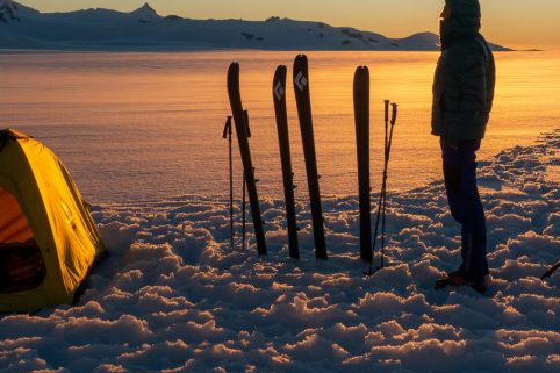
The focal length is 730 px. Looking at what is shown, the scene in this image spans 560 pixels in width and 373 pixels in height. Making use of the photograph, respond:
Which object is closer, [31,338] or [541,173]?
[31,338]

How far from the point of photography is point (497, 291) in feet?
17.7

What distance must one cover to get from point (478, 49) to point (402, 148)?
756 cm

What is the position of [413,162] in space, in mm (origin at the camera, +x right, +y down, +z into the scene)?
(2060, -377, 11181)

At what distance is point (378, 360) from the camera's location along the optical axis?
14.2 feet

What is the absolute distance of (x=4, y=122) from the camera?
56.4ft

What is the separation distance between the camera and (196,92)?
26.6 metres

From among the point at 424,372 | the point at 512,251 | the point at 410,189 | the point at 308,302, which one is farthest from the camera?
the point at 410,189

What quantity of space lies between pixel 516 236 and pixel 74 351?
4135 mm

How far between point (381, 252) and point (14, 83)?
2822 cm

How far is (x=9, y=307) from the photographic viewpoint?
17.6 ft

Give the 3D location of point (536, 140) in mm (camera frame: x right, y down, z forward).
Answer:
(4662, -843, 12948)

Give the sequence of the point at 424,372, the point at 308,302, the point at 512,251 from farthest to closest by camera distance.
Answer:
the point at 512,251, the point at 308,302, the point at 424,372

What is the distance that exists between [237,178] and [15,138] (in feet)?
15.1

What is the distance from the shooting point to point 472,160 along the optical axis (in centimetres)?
543

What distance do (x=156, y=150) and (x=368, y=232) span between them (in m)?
7.31

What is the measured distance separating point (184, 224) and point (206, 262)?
1.22 meters

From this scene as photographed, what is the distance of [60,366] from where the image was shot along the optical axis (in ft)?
14.7

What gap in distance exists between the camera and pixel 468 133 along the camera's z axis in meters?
5.27

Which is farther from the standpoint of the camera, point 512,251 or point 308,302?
point 512,251

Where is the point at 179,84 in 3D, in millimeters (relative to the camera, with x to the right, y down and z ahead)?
(-4162, -4303, 31202)

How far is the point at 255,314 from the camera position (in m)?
5.20

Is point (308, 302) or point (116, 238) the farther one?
point (116, 238)
